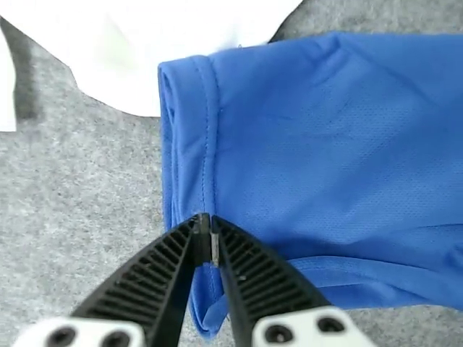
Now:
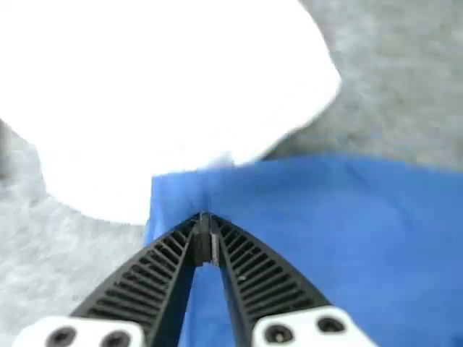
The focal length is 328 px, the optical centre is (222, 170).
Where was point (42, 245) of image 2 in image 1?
[74, 186]
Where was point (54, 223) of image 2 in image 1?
[84, 159]
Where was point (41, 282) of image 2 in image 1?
[75, 231]
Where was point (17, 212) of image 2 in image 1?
[50, 150]
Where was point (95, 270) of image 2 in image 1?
[126, 209]
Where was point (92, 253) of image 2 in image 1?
[121, 189]
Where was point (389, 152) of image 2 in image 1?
[395, 30]
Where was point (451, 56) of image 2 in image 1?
out of view
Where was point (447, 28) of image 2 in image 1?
out of view
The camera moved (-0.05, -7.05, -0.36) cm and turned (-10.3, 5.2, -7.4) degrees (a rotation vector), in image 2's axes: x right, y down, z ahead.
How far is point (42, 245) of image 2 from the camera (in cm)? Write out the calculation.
Match in image 1: (74, 186)
Lens distortion: small
Without the rotation = (74, 186) rotated by (10.3, -5.2, 7.4) degrees = (37, 104)
Disparity in y = 104 - 245 = -141 px
Pixels from centre = 104 - 170 = -66 px
Depth = (focal length * move down - pixels from centre * move ahead) / disparity = (328 * (-7.05) - (-66) * (-0.36)) / (-141) = (-2312.4 - 23.76) / (-141) = -2336.16 / (-141) = 16.6 cm
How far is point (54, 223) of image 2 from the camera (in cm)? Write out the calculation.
Match in image 1: (84, 159)
Lens distortion: small
Without the rotation = (84, 159) rotated by (10.3, -5.2, 7.4) degrees = (50, 76)
Disparity in y = 76 - 223 = -147 px
Pixels from centre = 76 - 170 = -94 px
Depth = (focal length * move down - pixels from centre * move ahead) / disparity = (328 * (-7.05) - (-94) * (-0.36)) / (-147) = (-2312.4 - 33.84) / (-147) = -2346.24 / (-147) = 16.0 cm
